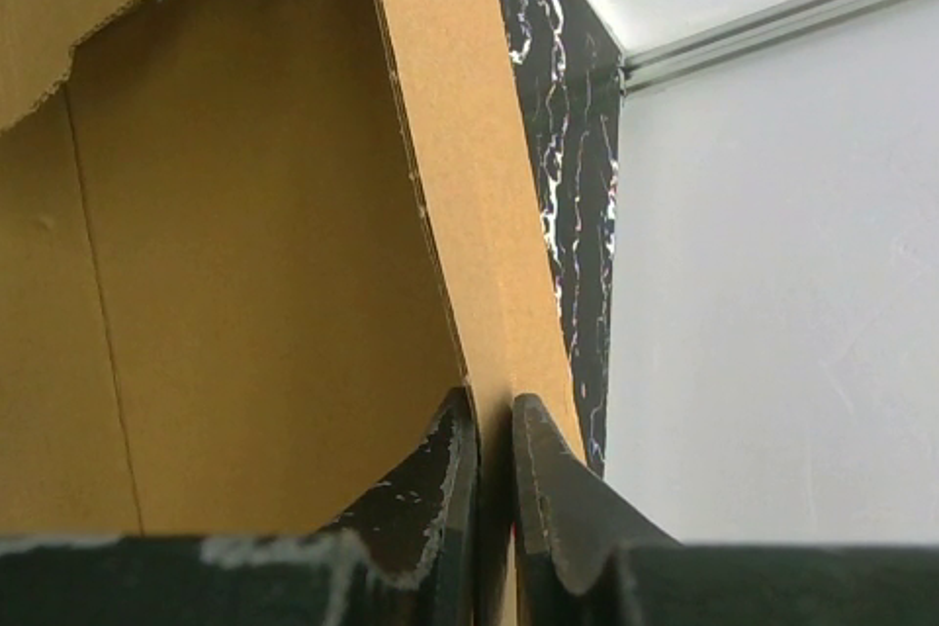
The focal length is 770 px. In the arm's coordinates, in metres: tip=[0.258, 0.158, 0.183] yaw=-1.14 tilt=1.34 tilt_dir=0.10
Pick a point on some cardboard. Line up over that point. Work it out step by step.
Cardboard: at (239, 225)
Going straight down, the gripper lands at: (232, 447)
Offset right in the picture ≈ -0.016 m
Offset up in the picture ≈ 0.051 m
Picture right, in the arm's axes = (cos(yaw), sin(yaw)) = (cos(-1.14), sin(-1.14)) = (0.418, -0.909)
Picture up, in the arm's axes = (-sin(yaw), cos(yaw)) = (0.909, 0.418)
Move = offset right * picture right + offset up * picture up = -0.016 * (0.418, -0.909) + 0.051 * (0.909, 0.418) = (0.040, 0.036) m
Goal = tip + move = (0.258, 0.158) + (0.040, 0.036) = (0.298, 0.194) m
Distance to move = sqrt(0.040^2 + 0.036^2) = 0.054 m
Lined up already (within 0.02 m)? 0.054 >= 0.02, so no
